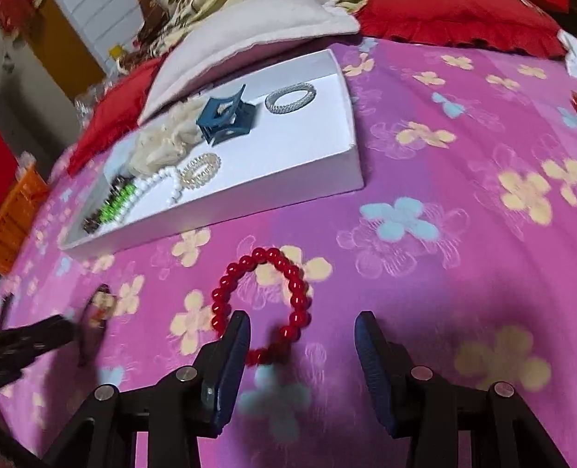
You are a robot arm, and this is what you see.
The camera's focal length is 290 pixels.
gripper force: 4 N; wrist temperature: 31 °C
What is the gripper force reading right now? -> The gripper force reads 4 N.
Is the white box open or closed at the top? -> It is open at the top, so you can see what is inside.
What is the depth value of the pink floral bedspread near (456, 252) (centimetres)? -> 12.8 centimeters
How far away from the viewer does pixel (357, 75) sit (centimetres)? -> 27.6 centimeters
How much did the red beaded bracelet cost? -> The photo can't tell me what the bracelet cost.
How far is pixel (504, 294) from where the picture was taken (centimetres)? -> 10.5 centimeters
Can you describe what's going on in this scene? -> A dark gripper is reaching over a purple-pink cloth printed with flowers, where a red beaded bracelet lies. Behind it is an open white box holding a blue hair claw, some beaded bracelets and other small accessories. Red and pale cushions or fabric sit further back.
